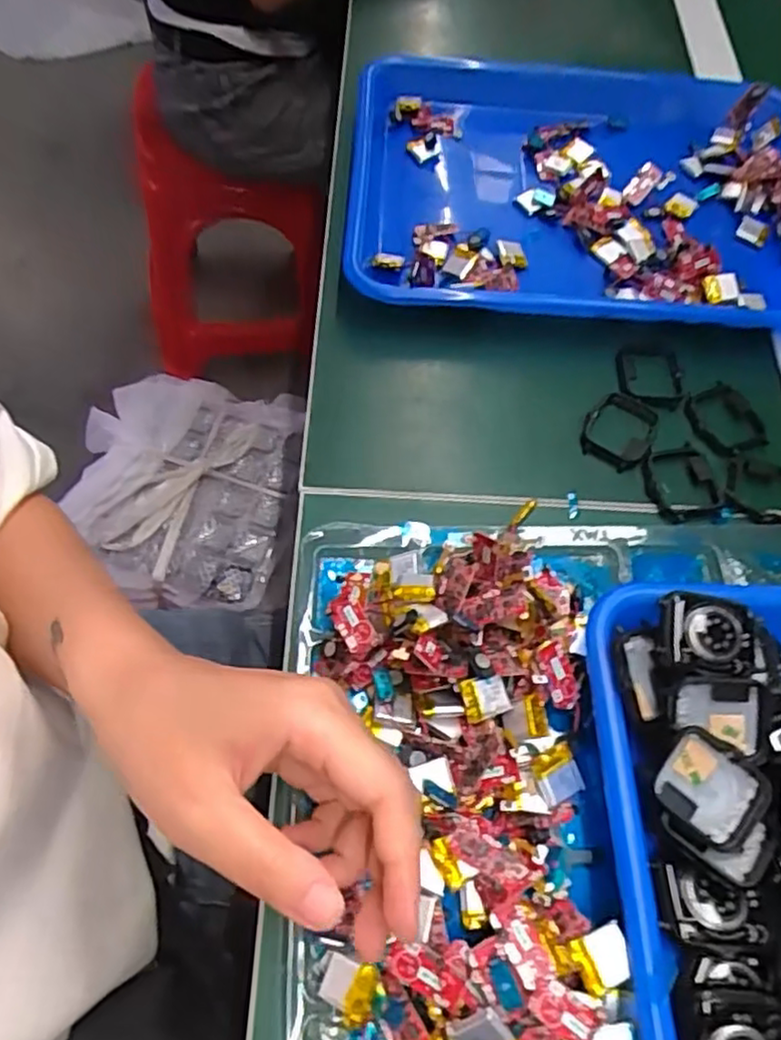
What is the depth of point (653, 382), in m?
0.41
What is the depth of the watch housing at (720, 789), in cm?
27.2
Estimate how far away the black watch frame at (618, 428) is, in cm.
39.1
